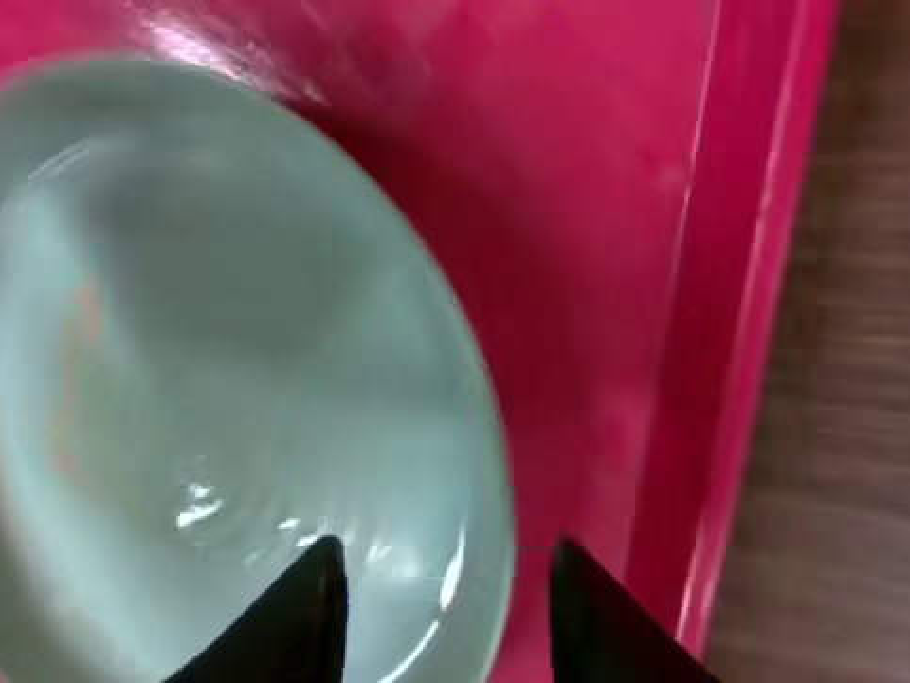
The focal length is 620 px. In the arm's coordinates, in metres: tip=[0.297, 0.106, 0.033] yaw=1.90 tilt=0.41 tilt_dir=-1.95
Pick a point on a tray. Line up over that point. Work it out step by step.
Tray: pixel (607, 226)
Going straight down, the gripper lands at: (502, 480)
Gap right in the image ≈ 0.019 m
Gap up in the image ≈ 0.053 m
Image right, in the arm's axes = (cos(yaw), sin(yaw)) = (cos(1.90), sin(1.90)) = (-0.323, 0.946)
Image up, in the arm's axes = (-sin(yaw), cos(yaw)) = (-0.946, -0.323)
Move = gap right × image right + gap up × image up = 0.019 × (-0.323, 0.946) + 0.053 × (-0.946, -0.323) = (-0.056, 0.001) m
Goal = tip + move = (0.297, 0.106) + (-0.056, 0.001) = (0.241, 0.107) m
Length of the move = √((-0.056)² + 0.001²) = 0.056 m
Lined up to begin with (within 0.02 m)? 0.056 ≥ 0.02, so no
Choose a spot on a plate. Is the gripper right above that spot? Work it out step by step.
Plate: pixel (171, 342)
Going straight down, the gripper lands at: (502, 480)
Gap right in the image ≈ -0.075 m
Gap up in the image ≈ 0.027 m
Image right, in the arm's axes = (cos(yaw), sin(yaw)) = (cos(1.90), sin(1.90)) = (-0.323, 0.946)
Image up, in the arm's axes = (-sin(yaw), cos(yaw)) = (-0.946, -0.323)
Move = gap right × image right + gap up × image up = -0.075 × (-0.323, 0.946) + 0.027 × (-0.946, -0.323) = (-0.001, -0.080) m
Goal = tip + move = (0.297, 0.106) + (-0.001, -0.080) = (0.296, 0.026) m
Length of the move = √((-0.001)² + (-0.080)²) = 0.080 m
Lined up (within 0.02 m)? 0.080 ≥ 0.02, so no
